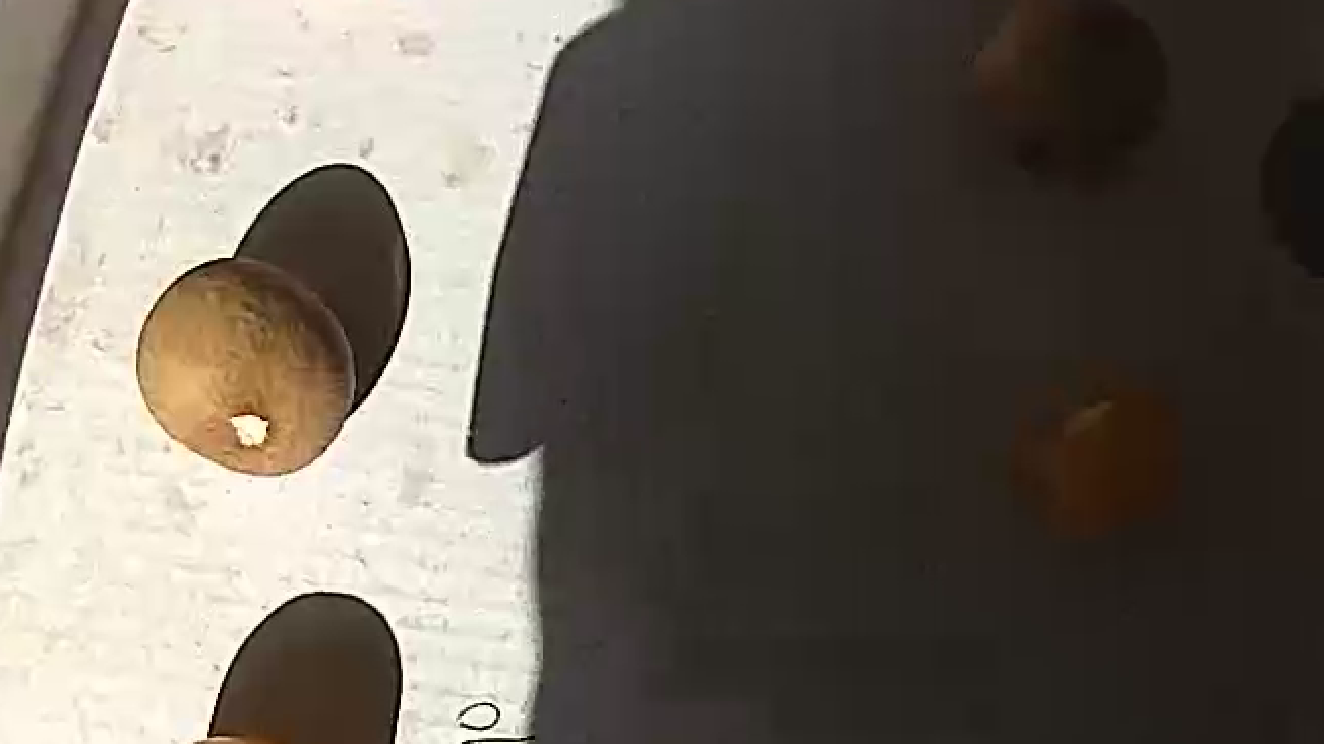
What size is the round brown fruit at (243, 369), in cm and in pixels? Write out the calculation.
Actual size ≈ 2.4 cm
Endpoints: (197, 454), (295, 278)
Size in the image = sqrt((295 - 197)^2 + (454 - 278)^2) = 201 px
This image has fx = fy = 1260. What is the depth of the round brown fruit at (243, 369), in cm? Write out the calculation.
Depth = focal length * actual size / size in the image = 1260 * 2.4 / 201 = 15.0 cm
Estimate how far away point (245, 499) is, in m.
0.16
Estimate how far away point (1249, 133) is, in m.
0.18
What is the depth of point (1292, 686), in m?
0.16
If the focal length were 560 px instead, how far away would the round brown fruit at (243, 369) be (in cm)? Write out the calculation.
Depth = focal length * actual size / size in the image = 560 * 2.4 / 201 = 6.7 cm
